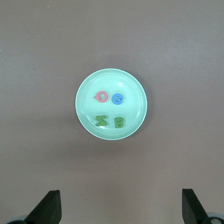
Left/right offset of the green plate near <83, 103> with respect to the end effector? In cm, please.
Answer: Left by 13.0 centimeters.
In this picture, how far from the camera is the green plate near <83, 103>? In cm, please.
Answer: Around 58.0 centimeters.
On the wrist camera, does the arm need to shift up or down to be pointed dead at the green plate near <83, 103>?
Answer: Up.
